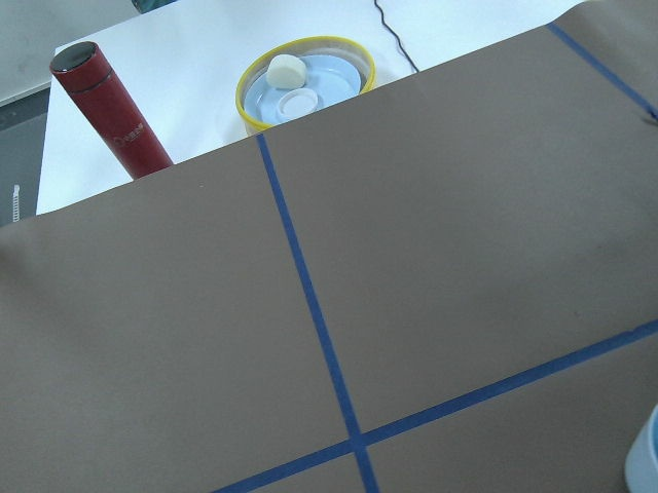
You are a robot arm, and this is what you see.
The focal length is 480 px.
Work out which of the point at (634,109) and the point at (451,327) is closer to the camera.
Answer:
The point at (451,327)
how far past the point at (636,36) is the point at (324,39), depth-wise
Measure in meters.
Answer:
0.205 m
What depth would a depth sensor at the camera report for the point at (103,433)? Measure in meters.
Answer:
0.429 m
